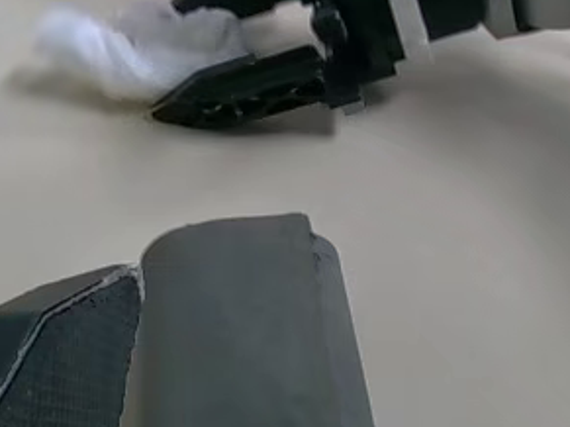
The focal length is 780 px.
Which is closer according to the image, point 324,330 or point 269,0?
point 324,330

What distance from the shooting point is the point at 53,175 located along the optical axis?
0.307m

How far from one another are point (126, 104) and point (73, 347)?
268 mm

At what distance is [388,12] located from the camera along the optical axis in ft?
0.997

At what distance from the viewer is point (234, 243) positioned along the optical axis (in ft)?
0.786

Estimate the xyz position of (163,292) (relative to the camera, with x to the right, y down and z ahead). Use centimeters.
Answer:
(-3.5, 2.4, 23.2)

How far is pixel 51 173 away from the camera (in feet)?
1.009

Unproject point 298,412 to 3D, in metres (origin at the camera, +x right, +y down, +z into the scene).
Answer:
(0.004, 0.052, 0.203)

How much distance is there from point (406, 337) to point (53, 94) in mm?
190

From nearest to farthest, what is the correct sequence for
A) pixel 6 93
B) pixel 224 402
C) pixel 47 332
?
pixel 47 332, pixel 224 402, pixel 6 93

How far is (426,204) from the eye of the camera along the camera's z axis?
0.300 m

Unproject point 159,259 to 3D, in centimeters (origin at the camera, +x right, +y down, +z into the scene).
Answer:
(-3.8, 1.4, 24.3)

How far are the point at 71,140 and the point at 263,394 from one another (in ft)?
0.531

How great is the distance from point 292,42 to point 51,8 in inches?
4.80

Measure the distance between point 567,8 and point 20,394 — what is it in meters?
0.280

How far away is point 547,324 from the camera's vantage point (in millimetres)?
259

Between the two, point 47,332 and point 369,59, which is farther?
point 369,59

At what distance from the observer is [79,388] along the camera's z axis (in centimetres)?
8.2

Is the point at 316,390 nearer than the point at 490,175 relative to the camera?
Yes

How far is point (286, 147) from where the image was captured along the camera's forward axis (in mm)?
322

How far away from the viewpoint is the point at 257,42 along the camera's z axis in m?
0.377

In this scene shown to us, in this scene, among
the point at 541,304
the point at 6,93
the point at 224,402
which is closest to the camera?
the point at 224,402

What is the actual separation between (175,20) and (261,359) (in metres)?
0.193
